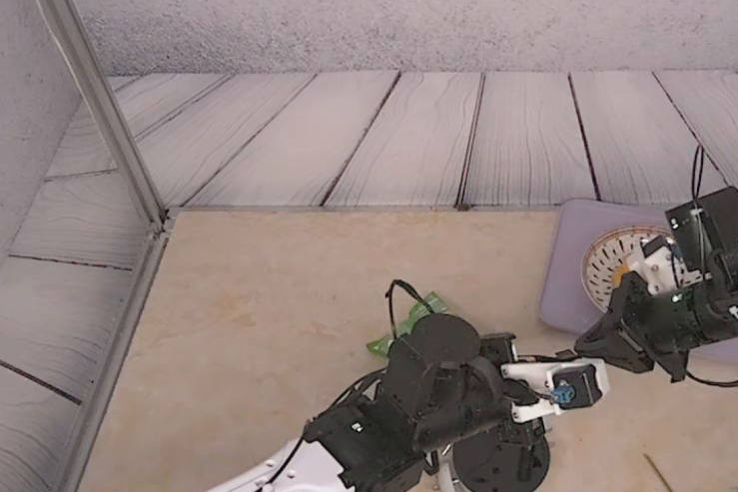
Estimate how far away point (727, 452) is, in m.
0.959
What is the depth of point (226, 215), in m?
1.240
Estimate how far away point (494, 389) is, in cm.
66.3
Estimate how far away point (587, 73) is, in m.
1.081
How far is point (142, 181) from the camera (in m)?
1.205
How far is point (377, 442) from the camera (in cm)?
59.4
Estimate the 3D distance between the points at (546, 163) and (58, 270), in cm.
72.2
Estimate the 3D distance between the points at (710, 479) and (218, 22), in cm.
87.7
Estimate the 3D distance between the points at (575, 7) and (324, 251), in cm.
53.0
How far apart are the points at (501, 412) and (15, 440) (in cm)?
62.8
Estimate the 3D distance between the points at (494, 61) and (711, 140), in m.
0.367
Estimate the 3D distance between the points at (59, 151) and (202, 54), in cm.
23.0
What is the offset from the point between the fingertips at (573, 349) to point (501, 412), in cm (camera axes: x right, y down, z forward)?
-7.9, 4.3, -11.2
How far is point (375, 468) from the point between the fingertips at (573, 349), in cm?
28.2
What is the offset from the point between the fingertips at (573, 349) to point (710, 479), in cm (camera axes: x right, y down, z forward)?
19.0, 17.8, 15.4
